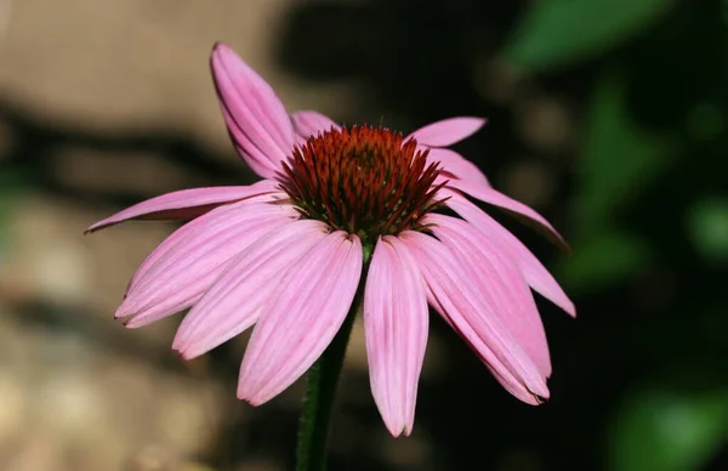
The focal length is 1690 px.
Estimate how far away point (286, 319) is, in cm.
28.3
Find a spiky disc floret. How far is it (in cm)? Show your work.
Location: (362, 181)
Opposite edges: (284, 171), (437, 189)
Size in pixels = √((437 - 284)² + (189 - 171)²) = 154 px
Real size ≈ 3.0 cm
Depth = focal length × real size / size in pixels = 1690 × 3.0 / 154 = 32.9 cm
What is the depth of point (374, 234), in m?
0.318
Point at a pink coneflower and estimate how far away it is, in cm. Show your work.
Location: (333, 248)
Opposite edges: (92, 226), (573, 306)
Size in pixels = √((573 - 92)² + (306 - 226)²) = 488 px
Real size ≈ 8.8 cm
Depth = focal length × real size / size in pixels = 1690 × 8.8 / 488 = 30.5 cm
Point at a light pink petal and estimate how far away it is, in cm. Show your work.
Location: (396, 333)
Opposite edges: (391, 236), (398, 435)
Size in pixels = √((398 - 391)² + (435 - 236)²) = 199 px
Real size ≈ 3.4 cm
Depth = focal length × real size / size in pixels = 1690 × 3.4 / 199 = 28.9 cm
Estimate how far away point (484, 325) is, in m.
0.292
